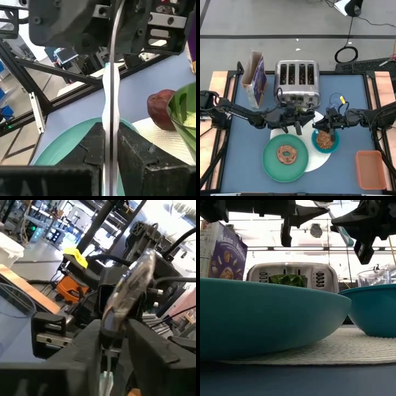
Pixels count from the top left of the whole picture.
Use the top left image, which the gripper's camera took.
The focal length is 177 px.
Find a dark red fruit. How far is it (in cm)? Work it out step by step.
Position in the image: (160, 109)
Opposite edges: (161, 90), (161, 128)
Size in pixels = 128 - 90 = 38 px
Actual size ~ 6.8 cm
Depth = focal length * actual size / size in pixels = 177 * 6.8 / 38 = 31.7 cm
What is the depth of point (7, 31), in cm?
13.9
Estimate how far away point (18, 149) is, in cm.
254.9
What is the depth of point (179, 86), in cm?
41.5
